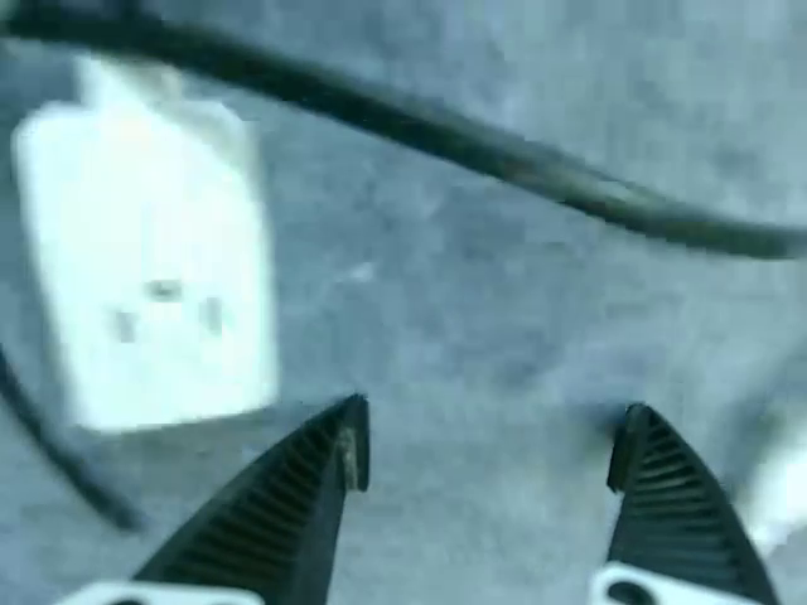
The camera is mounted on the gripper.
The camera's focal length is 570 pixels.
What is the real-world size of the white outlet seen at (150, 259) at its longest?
6.8 centimetres
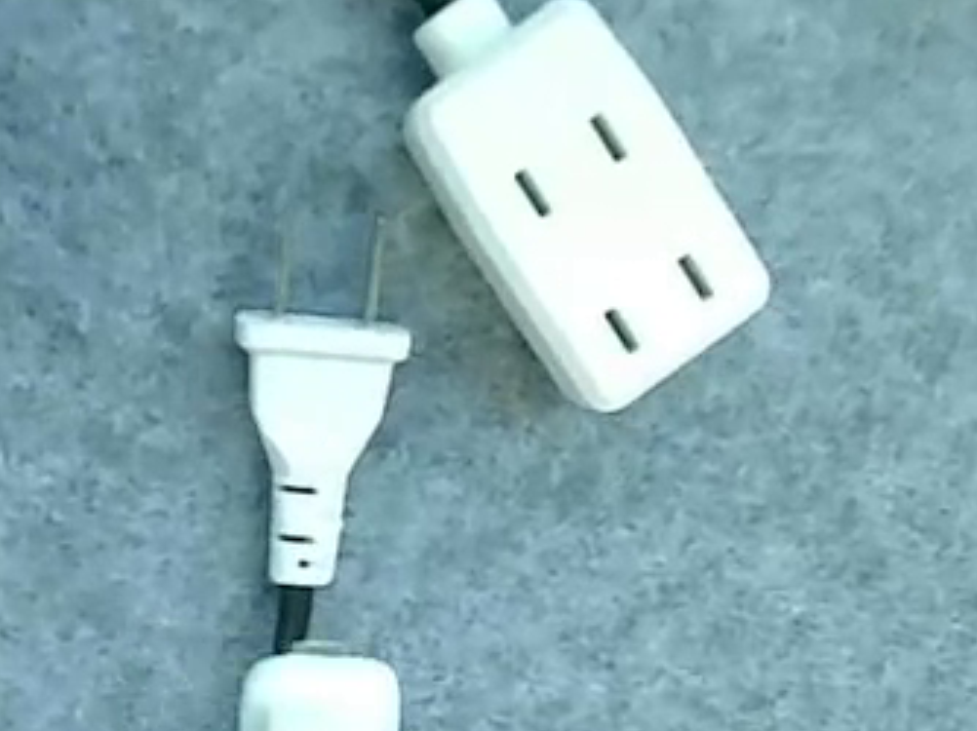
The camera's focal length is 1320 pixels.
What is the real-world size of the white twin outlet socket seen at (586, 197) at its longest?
5.0 centimetres
